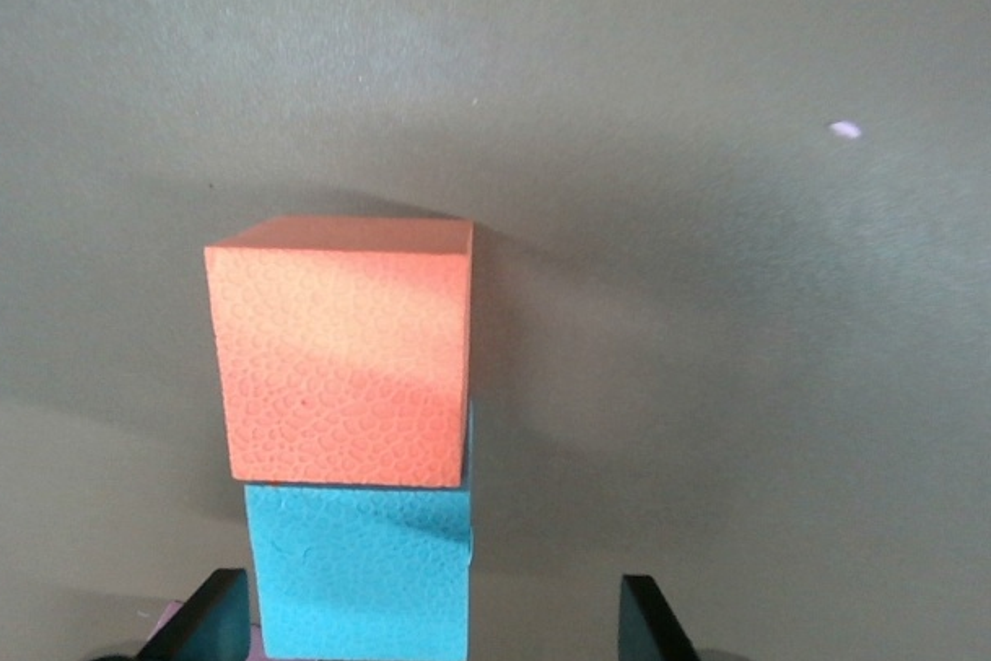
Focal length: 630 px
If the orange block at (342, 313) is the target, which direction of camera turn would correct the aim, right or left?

left

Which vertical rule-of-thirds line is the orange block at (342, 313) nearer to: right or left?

left

